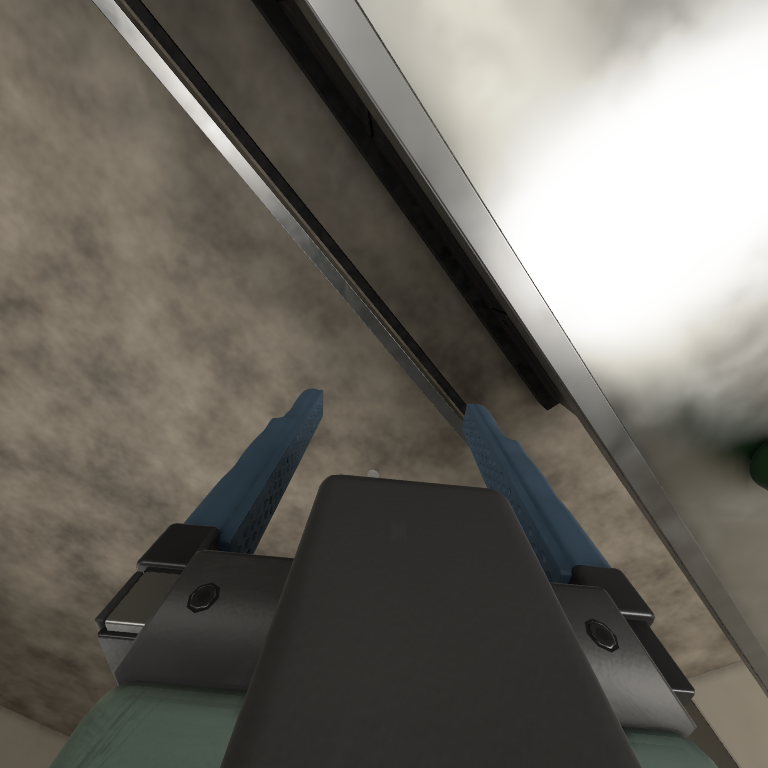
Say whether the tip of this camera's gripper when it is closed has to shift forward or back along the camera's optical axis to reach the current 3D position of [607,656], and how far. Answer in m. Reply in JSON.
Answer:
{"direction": "back", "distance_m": 0.121}

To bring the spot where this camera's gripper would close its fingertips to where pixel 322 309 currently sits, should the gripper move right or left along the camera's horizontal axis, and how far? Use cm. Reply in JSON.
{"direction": "left", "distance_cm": 23.6}

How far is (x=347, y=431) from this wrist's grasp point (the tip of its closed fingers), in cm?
114.4

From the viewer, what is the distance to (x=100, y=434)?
4.356 ft

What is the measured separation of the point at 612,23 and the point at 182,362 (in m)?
1.404

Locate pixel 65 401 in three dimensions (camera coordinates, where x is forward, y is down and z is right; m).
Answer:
(1.273, 0.076, -1.383)

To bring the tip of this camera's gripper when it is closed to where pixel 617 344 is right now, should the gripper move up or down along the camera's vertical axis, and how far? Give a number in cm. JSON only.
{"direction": "up", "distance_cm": 4.4}

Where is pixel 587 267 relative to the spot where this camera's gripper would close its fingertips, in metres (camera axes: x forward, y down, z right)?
(0.033, -0.095, 0.134)

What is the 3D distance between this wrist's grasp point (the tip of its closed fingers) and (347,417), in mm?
1111

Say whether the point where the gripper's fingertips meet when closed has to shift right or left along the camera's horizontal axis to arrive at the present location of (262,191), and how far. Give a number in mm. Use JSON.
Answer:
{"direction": "left", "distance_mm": 243}

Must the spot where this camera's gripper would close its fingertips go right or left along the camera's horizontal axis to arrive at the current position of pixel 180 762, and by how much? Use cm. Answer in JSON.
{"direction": "left", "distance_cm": 2.8}

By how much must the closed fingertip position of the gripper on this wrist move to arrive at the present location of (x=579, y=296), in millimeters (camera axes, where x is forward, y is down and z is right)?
(40, -77, 133)

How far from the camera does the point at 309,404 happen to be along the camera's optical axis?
14.6cm

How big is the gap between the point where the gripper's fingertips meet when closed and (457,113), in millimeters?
179

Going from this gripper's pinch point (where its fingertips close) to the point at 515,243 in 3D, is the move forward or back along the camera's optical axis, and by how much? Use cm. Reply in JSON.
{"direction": "forward", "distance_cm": 3.0}

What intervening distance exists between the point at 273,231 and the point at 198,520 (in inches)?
44.94

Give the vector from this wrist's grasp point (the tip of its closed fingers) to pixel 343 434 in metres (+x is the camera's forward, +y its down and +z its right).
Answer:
(1.122, 0.207, -0.184)

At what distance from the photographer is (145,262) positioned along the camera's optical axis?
106.0 centimetres

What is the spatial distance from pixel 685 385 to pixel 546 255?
15.6 centimetres

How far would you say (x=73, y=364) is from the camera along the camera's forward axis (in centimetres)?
121.0
